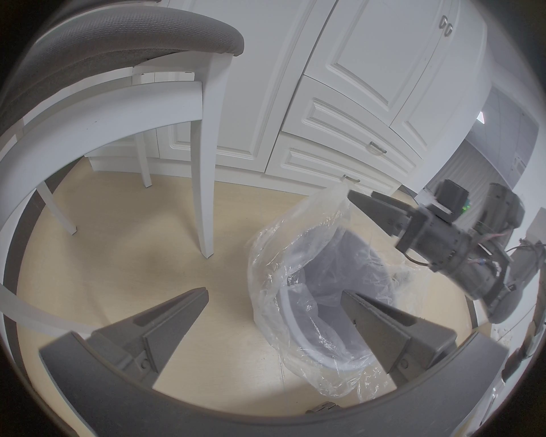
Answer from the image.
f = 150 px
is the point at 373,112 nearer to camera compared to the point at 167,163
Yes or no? yes
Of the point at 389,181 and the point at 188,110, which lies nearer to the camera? the point at 188,110
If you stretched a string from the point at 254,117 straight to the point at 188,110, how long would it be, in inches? 13.7 inches
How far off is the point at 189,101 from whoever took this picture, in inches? 4.0 inches
